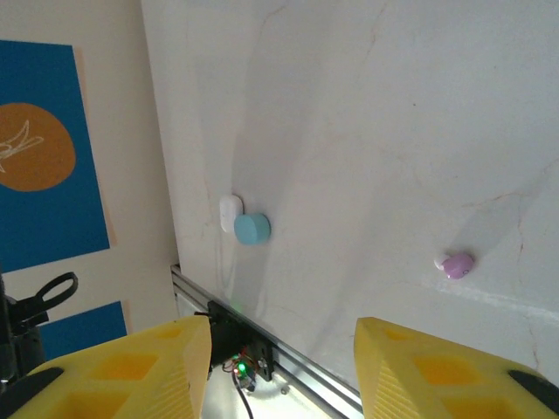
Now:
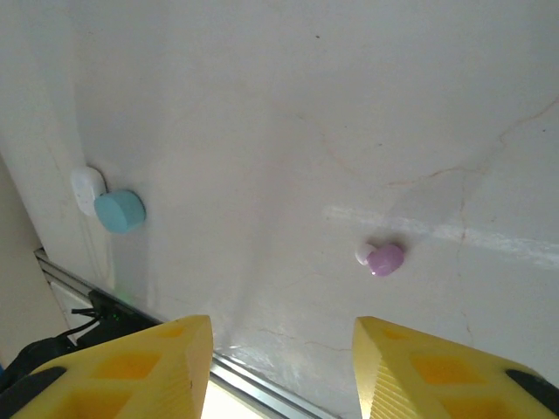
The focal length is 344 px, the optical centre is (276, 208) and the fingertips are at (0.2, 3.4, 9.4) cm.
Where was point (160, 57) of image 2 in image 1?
[302, 117]
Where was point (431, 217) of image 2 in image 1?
[495, 232]
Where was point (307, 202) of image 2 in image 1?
[398, 221]
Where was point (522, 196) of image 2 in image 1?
out of view
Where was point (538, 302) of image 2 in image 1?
out of view
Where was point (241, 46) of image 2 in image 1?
[361, 110]
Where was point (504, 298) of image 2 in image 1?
out of view
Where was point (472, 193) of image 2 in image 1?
[526, 212]
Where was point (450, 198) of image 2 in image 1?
[509, 216]
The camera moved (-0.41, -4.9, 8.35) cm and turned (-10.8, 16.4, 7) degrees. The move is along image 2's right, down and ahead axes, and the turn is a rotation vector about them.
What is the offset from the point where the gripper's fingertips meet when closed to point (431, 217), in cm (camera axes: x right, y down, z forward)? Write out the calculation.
In image 1: (495, 232)
Lens distortion: small
Corrected for the turn = (495, 232) rotated by (10.8, -16.4, -7) degrees = (374, 149)
Shift in y = 149 - 217 = -68 px
Pixels from centre = 149 - 208 = -59 px
Depth = (focal length * move down - pixels from centre * move ahead) / shift = (344 * (-4.9) - (-59) * 8.35) / (-68) = (-1685.6 - (-492.65)) / (-68) = -1192.95 / (-68) = 17.5 cm
Right of the camera = (x - centre x) * depth / focal length = (431 - 276) * 17.5 / 344 = 7.9 cm
Down from the camera = (y - centre y) * depth / focal length = (217 - 208) * 17.5 / 344 = 0.5 cm
From the fingertips = (right, down, depth) - fingertips = (7.9, 0.5, 17.5) - (0.2, 3.4, 9.4) = (7.7, -2.9, 8.1) cm
Is that point where the fingertips would close? no
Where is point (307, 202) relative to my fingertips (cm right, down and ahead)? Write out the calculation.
In image 1: (398, 221)
Lens distortion: small
Corrected for the turn = (398, 221) rotated by (10.8, -16.4, -7) degrees = (292, 148)
Shift in y = 148 - 202 = -54 px
Pixels from centre = 148 - 208 = -60 px
Depth = (focal length * move down - pixels from centre * move ahead) / shift = (344 * (-4.9) - (-60) * 8.35) / (-54) = (-1685.6 - (-501)) / (-54) = -1184.6 / (-54) = 21.9 cm
Right of the camera = (x - centre x) * depth / focal length = (307 - 276) * 21.9 / 344 = 2.0 cm
Down from the camera = (y - centre y) * depth / focal length = (202 - 208) * 21.9 / 344 = -0.4 cm
From the fingertips = (right, down, depth) - fingertips = (2.0, -0.4, 21.9) - (0.2, 3.4, 9.4) = (1.8, -3.8, 12.5) cm
Is that point where the fingertips would close? no
